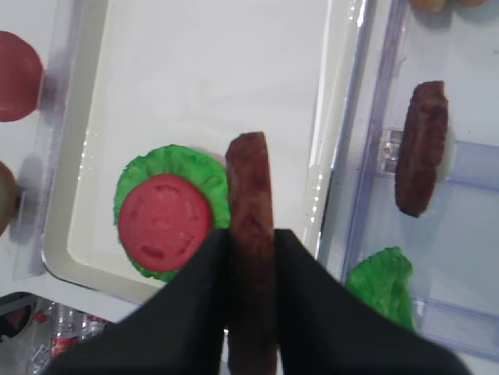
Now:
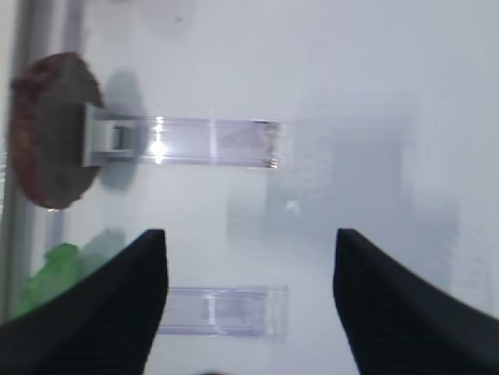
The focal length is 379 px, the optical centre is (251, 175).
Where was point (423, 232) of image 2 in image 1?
out of view
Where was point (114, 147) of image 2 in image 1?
[449, 168]
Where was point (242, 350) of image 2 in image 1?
out of view
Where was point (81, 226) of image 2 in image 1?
[377, 231]
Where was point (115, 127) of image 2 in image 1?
[452, 151]
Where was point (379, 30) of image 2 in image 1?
out of view
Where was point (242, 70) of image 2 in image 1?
out of view
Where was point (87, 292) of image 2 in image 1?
on the gripper
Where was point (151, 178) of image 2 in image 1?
[453, 199]
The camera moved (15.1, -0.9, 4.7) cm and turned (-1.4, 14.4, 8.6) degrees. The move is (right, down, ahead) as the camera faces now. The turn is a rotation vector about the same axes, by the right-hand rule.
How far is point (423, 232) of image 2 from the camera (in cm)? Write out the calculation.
Match in image 1: out of view, so can't triangulate
Depth by eye ~ 28.1 cm
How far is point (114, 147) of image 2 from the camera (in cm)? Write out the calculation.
Match in image 1: (449, 168)
Lens distortion: small
Corrected for the turn = (449, 168) rotated by (1.4, -14.4, -8.6) degrees = (337, 140)
Disparity in x = 337 - 114 = 223 px
Pixels from centre = 337 - 251 = 86 px
Depth = (focal length * move right - pixels from centre * move ahead) / disparity = (379 * 15.1 - 86 * 4.7) / 223 = (5722.9 - 404.2) / 223 = 5318.7 / 223 = 23.9 cm
